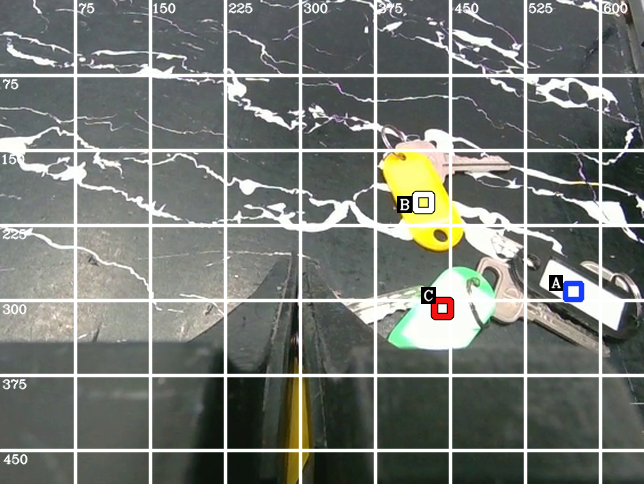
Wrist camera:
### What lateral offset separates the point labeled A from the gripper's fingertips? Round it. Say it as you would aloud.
ten centimetres to the right

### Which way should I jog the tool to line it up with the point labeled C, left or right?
right

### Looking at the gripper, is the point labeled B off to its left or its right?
right

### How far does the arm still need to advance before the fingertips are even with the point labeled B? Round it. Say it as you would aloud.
four centimetres

